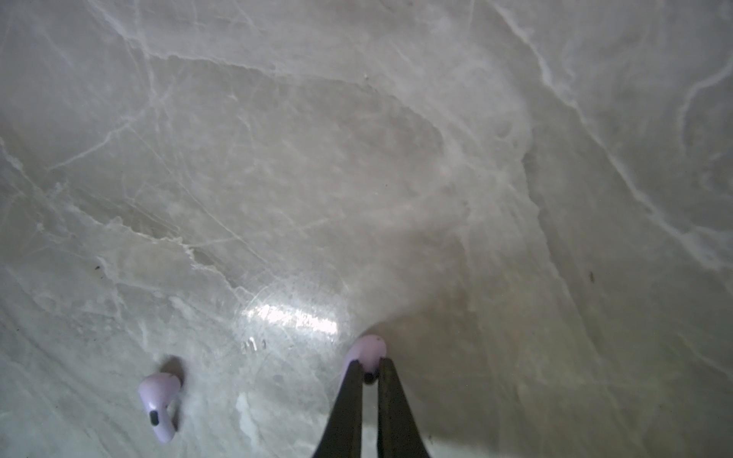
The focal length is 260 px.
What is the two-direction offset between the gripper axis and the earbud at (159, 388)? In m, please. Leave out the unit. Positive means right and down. [-0.092, 0.022]
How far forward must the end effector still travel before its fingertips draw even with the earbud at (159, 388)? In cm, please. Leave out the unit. 0.9
